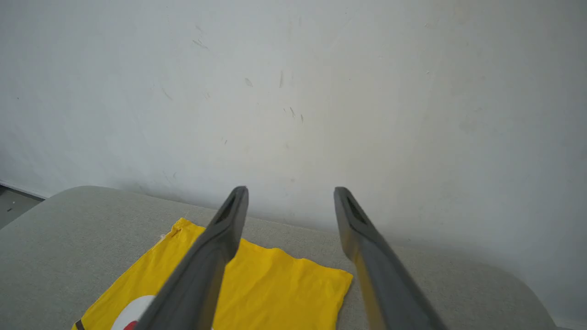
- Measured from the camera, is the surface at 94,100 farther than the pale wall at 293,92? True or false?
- true
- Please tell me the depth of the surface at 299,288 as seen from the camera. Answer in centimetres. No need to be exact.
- 34 cm
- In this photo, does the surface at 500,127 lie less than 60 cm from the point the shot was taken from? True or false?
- true
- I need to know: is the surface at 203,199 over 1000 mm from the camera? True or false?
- false
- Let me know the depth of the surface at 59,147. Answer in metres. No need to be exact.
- 0.79 m
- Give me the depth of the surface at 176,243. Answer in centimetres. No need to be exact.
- 40 cm
